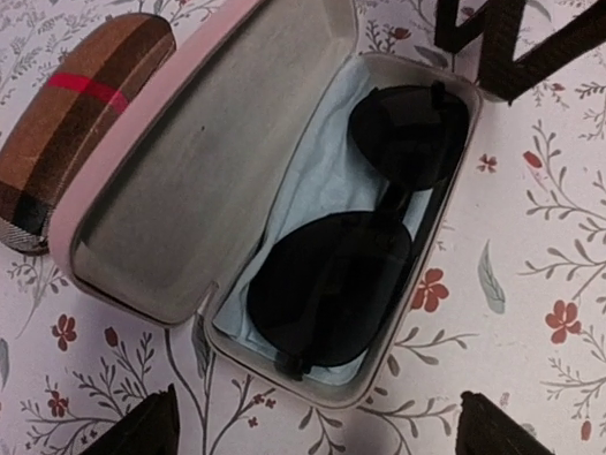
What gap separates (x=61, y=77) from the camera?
0.584ft

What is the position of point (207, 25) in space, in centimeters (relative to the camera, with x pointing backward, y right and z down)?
(-10.9, -3.0, -6.3)

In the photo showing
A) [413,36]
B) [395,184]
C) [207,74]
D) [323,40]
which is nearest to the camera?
[207,74]

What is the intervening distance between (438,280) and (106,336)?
0.15 metres

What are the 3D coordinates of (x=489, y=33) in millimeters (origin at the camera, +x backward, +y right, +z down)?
(-113, 63, -66)

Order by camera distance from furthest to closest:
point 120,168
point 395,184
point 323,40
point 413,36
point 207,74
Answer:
point 413,36
point 323,40
point 395,184
point 207,74
point 120,168

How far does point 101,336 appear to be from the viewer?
0.16 m

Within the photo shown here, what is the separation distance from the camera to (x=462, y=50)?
0.661ft

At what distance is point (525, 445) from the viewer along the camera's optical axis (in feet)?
0.20

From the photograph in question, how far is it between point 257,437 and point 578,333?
14.0cm

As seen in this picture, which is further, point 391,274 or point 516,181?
point 516,181

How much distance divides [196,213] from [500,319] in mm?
127

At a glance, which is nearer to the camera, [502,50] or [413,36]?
[502,50]

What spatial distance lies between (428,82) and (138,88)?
15.2cm

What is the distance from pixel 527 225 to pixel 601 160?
67 millimetres

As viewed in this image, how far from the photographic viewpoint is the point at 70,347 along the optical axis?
0.16 m

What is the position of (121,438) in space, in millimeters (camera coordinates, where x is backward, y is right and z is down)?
(-69, -39, 45)

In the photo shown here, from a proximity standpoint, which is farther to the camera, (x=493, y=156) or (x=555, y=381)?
(x=493, y=156)

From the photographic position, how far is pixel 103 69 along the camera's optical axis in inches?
7.10

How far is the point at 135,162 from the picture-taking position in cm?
10.8

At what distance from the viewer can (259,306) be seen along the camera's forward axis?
0.14 metres

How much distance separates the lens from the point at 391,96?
6.84 inches

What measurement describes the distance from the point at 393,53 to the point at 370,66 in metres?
0.03
